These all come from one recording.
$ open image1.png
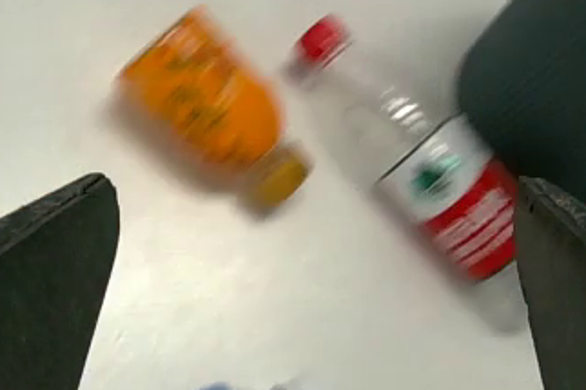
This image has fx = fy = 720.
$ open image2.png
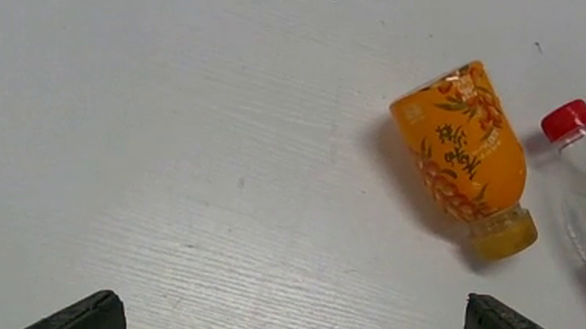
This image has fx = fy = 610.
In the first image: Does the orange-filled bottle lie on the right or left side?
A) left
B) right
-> A
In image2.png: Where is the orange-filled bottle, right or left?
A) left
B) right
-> B
